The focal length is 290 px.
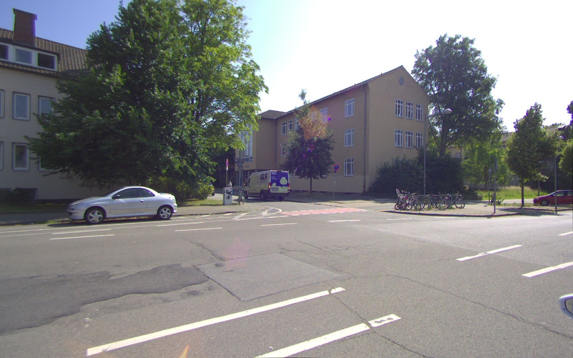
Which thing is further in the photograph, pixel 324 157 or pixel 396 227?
pixel 324 157

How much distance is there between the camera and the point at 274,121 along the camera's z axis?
53.0 m

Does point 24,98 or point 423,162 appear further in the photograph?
point 423,162

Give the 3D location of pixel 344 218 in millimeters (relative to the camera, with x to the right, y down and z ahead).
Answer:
(2307, 1476, 12174)

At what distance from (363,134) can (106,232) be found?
30253 mm

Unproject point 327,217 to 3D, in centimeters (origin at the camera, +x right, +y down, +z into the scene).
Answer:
(161, 145, 1231)

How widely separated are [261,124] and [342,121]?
1864cm

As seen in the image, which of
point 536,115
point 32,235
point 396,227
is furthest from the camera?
point 536,115

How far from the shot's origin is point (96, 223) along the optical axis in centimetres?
1007

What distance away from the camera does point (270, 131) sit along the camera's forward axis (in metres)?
52.8

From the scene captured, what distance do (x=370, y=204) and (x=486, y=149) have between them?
47.8m

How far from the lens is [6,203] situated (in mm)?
15098

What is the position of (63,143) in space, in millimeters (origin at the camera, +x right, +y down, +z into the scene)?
(-9902, -1567, 12911)

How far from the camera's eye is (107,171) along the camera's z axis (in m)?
15.4

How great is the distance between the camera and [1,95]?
1668 centimetres

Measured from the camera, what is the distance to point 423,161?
31127 millimetres

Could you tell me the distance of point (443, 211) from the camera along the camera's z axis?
1595cm

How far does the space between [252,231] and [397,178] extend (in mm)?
23921

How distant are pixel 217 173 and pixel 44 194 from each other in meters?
50.4

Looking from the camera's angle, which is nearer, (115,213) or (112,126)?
(115,213)

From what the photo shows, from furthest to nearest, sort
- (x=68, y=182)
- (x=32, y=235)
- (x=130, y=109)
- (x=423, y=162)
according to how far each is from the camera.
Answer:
(x=423, y=162), (x=68, y=182), (x=130, y=109), (x=32, y=235)

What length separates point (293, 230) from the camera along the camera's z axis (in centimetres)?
866

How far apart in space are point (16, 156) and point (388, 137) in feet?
111
